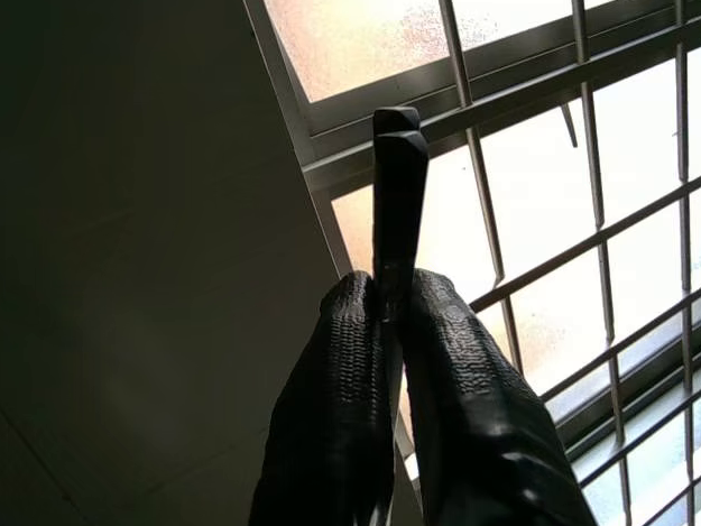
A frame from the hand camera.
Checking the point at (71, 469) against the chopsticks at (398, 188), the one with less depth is the chopsticks at (398, 188).
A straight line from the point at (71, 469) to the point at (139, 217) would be 19 cm long.
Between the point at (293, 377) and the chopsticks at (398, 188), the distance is 3 cm.
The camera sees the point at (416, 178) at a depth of 7 cm.
